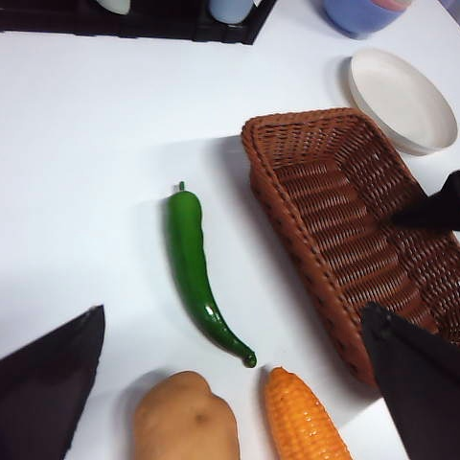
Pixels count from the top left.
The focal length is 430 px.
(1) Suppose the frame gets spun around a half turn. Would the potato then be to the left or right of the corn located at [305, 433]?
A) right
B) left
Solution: A)
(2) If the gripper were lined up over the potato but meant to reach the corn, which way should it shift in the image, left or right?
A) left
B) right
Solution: B)
